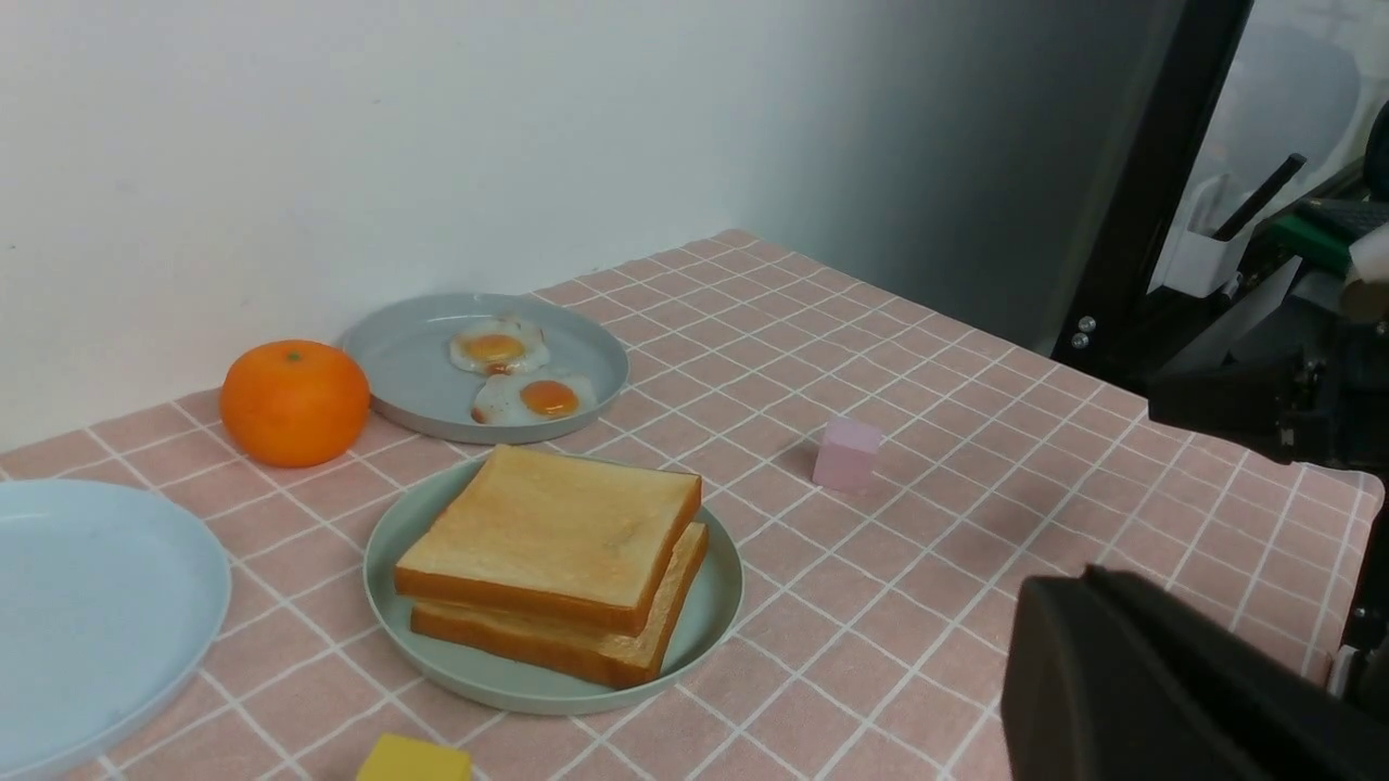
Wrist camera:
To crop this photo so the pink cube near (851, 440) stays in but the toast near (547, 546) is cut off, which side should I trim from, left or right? left
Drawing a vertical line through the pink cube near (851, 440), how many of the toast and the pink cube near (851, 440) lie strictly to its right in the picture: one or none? none
